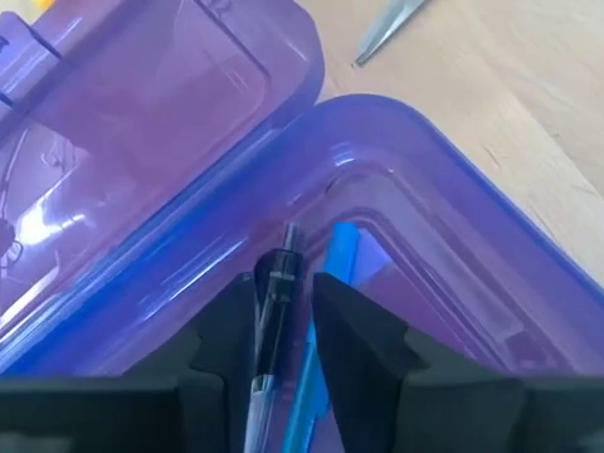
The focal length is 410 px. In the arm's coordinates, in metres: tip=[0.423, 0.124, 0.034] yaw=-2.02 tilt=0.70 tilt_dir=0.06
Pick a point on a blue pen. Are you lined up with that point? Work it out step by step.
Blue pen: pixel (342, 249)
Going straight down, the gripper lands at: (323, 305)
Offset right in the picture ≈ 0.010 m
Offset up in the picture ≈ 0.017 m
Picture right, in the arm's axes = (cos(yaw), sin(yaw)) = (cos(-2.02), sin(-2.02)) = (-0.434, -0.901)
Picture up, in the arm's axes = (-sin(yaw), cos(yaw)) = (0.901, -0.434)
Move = offset right * picture right + offset up * picture up = 0.010 * (-0.434, -0.901) + 0.017 * (0.901, -0.434) = (0.011, -0.016) m
New position = tip + move = (0.423, 0.124) + (0.011, -0.016) = (0.434, 0.108) m
Length of the move = sqrt(0.011^2 + (-0.016)^2) = 0.019 m
Lined up (within 0.02 m)? 0.019 < 0.02, so yes
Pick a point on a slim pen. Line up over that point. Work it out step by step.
Slim pen: pixel (273, 298)
Going straight down, the gripper lands at: (323, 305)
Offset right in the picture ≈ -0.012 m
Offset up in the picture ≈ 0.002 m
Picture right, in the arm's axes = (cos(yaw), sin(yaw)) = (cos(-2.02), sin(-2.02)) = (-0.434, -0.901)
Picture up, in the arm's axes = (-sin(yaw), cos(yaw)) = (0.901, -0.434)
Move = offset right * picture right + offset up * picture up = -0.012 * (-0.434, -0.901) + 0.002 * (0.901, -0.434) = (0.007, 0.010) m
New position = tip + move = (0.423, 0.124) + (0.007, 0.010) = (0.430, 0.134) m
Length of the move = sqrt(0.007^2 + 0.010^2) = 0.012 m
Lined up before the move (within 0.02 m)? 0.012 < 0.02, so yes
